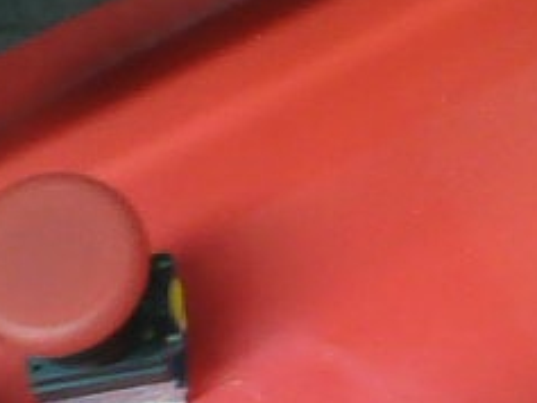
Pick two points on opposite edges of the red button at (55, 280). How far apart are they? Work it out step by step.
True span ≈ 3.7 cm
Edges: (55, 175), (55, 356)
Span in pixels = 356 - 175 = 181 px
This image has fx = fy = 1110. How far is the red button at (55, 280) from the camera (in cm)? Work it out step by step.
Depth = focal length * true span / span in pixels = 1110 * 3.7 / 181 = 22.7 cm
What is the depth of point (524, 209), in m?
0.293
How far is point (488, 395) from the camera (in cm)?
27.8
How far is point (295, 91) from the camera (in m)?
0.311
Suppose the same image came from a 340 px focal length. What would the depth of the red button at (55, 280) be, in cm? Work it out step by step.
Depth = focal length * true span / span in pixels = 340 * 3.7 / 181 = 7.0 cm
